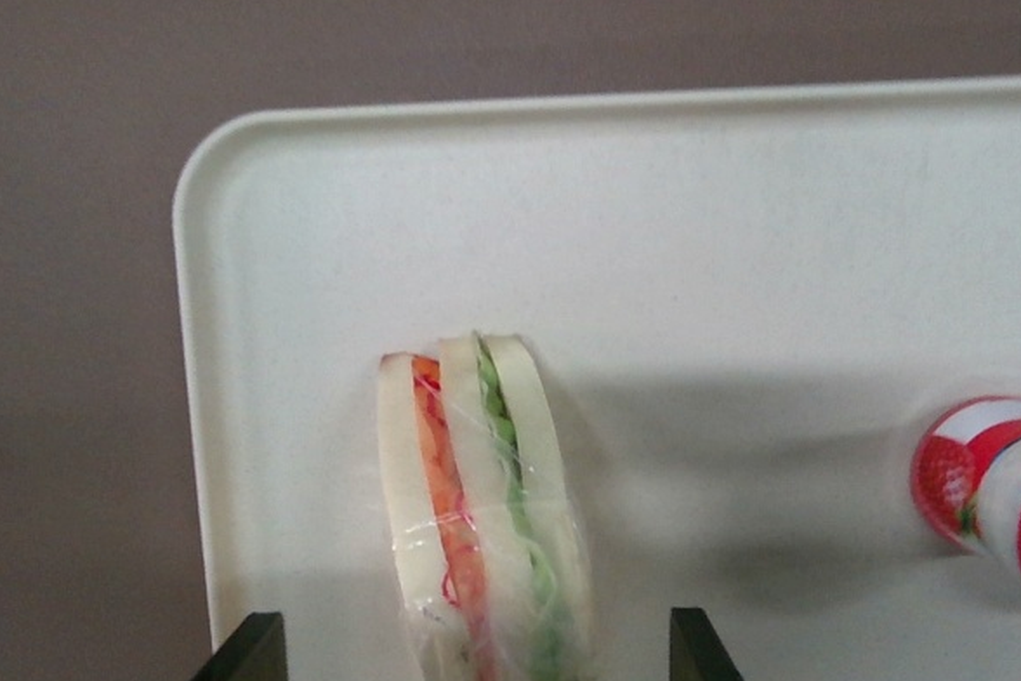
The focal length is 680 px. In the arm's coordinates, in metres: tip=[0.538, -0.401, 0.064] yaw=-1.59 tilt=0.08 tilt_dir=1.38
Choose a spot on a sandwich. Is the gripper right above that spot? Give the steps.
Sandwich: pixel (481, 556)
Spot straight below the gripper: (472, 590)
Offset right in the picture ~ 0.002 m
Offset up in the picture ~ 0.007 m
Picture right, in the arm's axes = (cos(yaw), sin(yaw)) = (cos(-1.59), sin(-1.59)) = (-0.019, -1.000)
Picture up, in the arm's axes = (-sin(yaw), cos(yaw)) = (1.000, -0.019)
Move = offset right * picture right + offset up * picture up = 0.002 * (-0.019, -1.000) + 0.007 * (1.000, -0.019) = (0.007, -0.002) m
Goal = tip + move = (0.538, -0.401) + (0.007, -0.002) = (0.545, -0.403) m
Distance to move = sqrt(0.007**2 + (-0.002)**2) = 0.007 m
Lined up (within 0.02 m)? 0.007 < 0.02, so yes
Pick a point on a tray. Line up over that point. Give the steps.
Tray: pixel (744, 261)
Spot straight below the gripper: (472, 590)
Offset right in the picture ~ 0.076 m
Offset up in the picture ~ 0.079 m
Picture right, in the arm's axes = (cos(yaw), sin(yaw)) = (cos(-1.59), sin(-1.59)) = (-0.019, -1.000)
Picture up, in the arm's axes = (-sin(yaw), cos(yaw)) = (1.000, -0.019)
Move = offset right * picture right + offset up * picture up = 0.076 * (-0.019, -1.000) + 0.079 * (1.000, -0.019) = (0.078, -0.078) m
Goal = tip + move = (0.538, -0.401) + (0.078, -0.078) = (0.616, -0.479) m
Distance to move = sqrt(0.078**2 + (-0.078)**2) = 0.110 m
Lined up already (within 0.02 m)? 0.110 >= 0.02, so no
